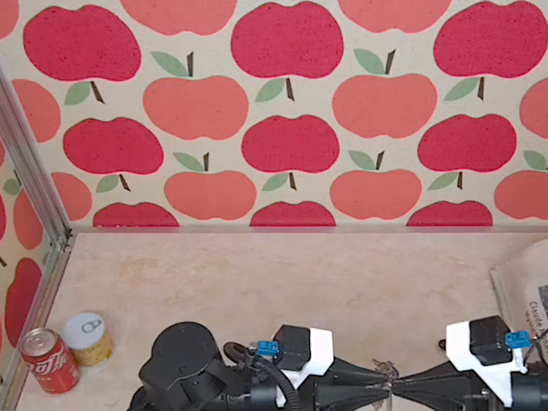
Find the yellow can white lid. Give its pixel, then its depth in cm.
(86, 334), 101.2 cm
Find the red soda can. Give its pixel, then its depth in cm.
(54, 365), 93.1 cm
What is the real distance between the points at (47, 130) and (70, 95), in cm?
9.5
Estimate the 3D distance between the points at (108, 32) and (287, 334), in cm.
67.8
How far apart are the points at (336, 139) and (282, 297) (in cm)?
32.1
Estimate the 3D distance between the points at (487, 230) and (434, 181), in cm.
17.1
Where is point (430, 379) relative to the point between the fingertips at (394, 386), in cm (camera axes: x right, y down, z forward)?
3.1, -0.9, -2.0
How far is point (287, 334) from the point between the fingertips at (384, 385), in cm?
10.9
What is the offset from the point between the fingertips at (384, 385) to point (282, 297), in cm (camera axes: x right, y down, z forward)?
-12.8, -7.6, 54.2
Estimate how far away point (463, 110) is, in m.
1.081
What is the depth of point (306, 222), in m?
1.274
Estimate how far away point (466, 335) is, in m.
0.480
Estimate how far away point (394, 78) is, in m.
1.038
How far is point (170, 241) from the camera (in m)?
1.229
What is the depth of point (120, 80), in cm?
104.0
